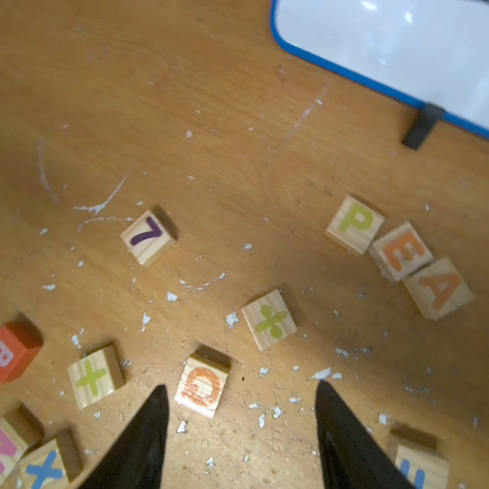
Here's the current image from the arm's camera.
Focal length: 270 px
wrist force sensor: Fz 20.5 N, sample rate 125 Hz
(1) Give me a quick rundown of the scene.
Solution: Looking down at a worn wooden tabletop with chipped spots and scratches, and small wooden blocks with colored letters and symbols scattered on it. A blue-edged white board is at the top right, and two dark gripper fingers come in from the bottom.
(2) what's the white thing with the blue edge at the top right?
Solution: Looks like a small whiteboard.
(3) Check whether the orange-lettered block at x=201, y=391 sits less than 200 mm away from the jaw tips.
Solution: Yes.
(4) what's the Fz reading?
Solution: 20.5 N
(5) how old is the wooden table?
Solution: Can't tell the table's age from a photo.
